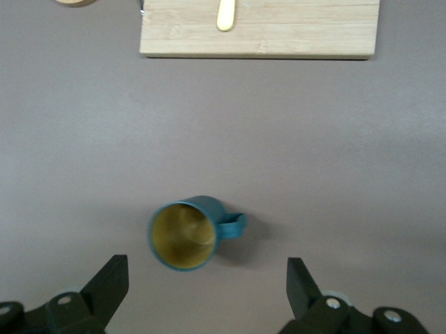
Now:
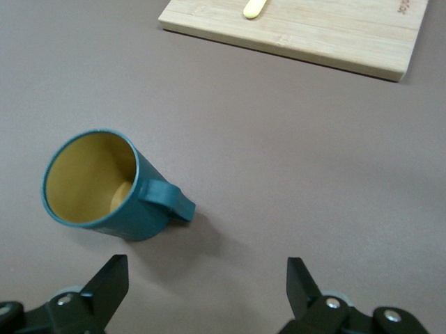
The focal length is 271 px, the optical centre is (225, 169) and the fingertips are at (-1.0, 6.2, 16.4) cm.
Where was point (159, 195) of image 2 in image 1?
[233, 232]
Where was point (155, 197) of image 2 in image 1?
[231, 234]
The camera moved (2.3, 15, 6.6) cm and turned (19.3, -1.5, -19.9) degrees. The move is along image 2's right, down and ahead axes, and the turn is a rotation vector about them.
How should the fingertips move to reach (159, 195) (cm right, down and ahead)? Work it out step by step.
Same point in image 1: (233, 232)
Lens distortion: small
With the camera's turn undone = (233, 232) rotated by (-19.3, 1.5, 19.9) degrees = (199, 339)
Shift in y = 339 - 195 = 144 px
Pixels from centre = 339 - 169 = 170 px
Depth = (focal length × move down - pixels from centre × move ahead) / shift = (271 × 15 - 170 × 6.6) / 144 = (4065 - 1122) / 144 = 2943 / 144 = 20.4 cm
Right of the camera = (x - centre x) × depth / focal length = (159 - 225) × 20.4 / 271 = -5.0 cm
Down from the camera = (y - centre y) × depth / focal length = (195 - 169) × 20.4 / 271 = 2.0 cm
From the fingertips = (right, down, depth) - fingertips = (-5.0, 2.0, 20.4) - (-1.0, 6.2, 16.4) = (-4.0, -4.2, 4.0) cm
Between the fingers? no
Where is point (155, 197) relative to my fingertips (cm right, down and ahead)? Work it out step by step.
Same point in image 1: (231, 234)
Lens distortion: small
With the camera's turn undone = (231, 234) rotated by (-19.3, 1.5, 19.9) degrees = (196, 341)
Shift in y = 341 - 197 = 144 px
Pixels from centre = 341 - 169 = 172 px
Depth = (focal length × move down - pixels from centre × move ahead) / shift = (271 × 15 - 172 × 6.6) / 144 = (4065 - 1135.2) / 144 = 2929.8 / 144 = 20.3 cm
Right of the camera = (x - centre x) × depth / focal length = (155 - 225) × 20.3 / 271 = -5.2 cm
Down from the camera = (y - centre y) × depth / focal length = (197 - 169) × 20.3 / 271 = 2.1 cm
From the fingertips = (right, down, depth) - fingertips = (-5.2, 2.1, 20.3) - (-1.0, 6.2, 16.4) = (-4.2, -4.1, 3.9) cm
Between the fingers? no
